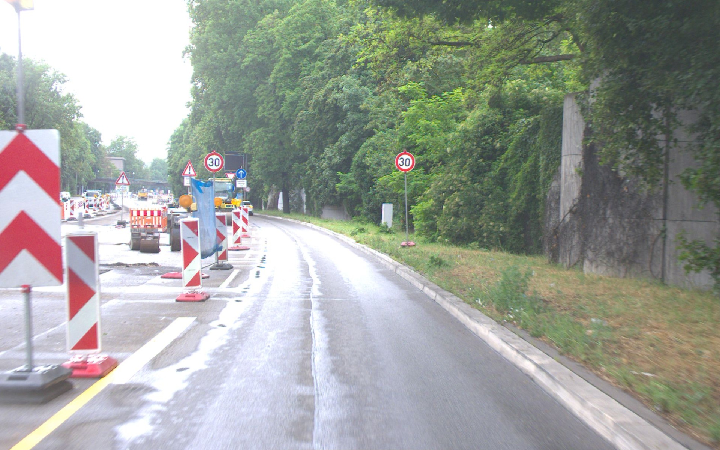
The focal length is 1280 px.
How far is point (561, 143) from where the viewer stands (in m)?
35.8

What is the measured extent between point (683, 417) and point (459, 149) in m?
35.9

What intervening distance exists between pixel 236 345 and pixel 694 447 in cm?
689

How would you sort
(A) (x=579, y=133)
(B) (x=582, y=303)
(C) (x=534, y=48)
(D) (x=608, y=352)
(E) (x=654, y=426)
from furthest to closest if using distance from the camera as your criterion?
(C) (x=534, y=48) > (A) (x=579, y=133) > (B) (x=582, y=303) > (D) (x=608, y=352) > (E) (x=654, y=426)

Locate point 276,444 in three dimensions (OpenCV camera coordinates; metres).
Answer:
(-0.52, 1.42, 8.16)

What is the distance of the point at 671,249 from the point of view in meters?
24.7

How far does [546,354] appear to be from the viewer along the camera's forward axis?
39.8ft

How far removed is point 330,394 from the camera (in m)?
10.3

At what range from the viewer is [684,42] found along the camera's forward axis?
18847 millimetres

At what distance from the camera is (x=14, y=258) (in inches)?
387

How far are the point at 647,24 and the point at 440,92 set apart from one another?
1453 inches

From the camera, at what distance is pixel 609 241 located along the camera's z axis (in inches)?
1027

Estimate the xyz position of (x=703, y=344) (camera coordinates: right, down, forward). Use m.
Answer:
(3.27, 1.16, 12.15)

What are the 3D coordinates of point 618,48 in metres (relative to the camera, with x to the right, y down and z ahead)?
(3.98, -2.60, 19.58)

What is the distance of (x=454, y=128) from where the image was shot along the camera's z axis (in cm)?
5231

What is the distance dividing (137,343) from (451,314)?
551cm

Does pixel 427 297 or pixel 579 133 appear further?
pixel 579 133

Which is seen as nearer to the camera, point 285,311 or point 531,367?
point 531,367

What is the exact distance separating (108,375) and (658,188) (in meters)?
13.3

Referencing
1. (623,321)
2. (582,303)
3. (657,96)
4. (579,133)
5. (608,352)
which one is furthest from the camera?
(579,133)

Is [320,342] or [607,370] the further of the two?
[320,342]

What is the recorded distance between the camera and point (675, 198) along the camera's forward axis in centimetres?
2462

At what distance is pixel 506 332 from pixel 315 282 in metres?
10.7
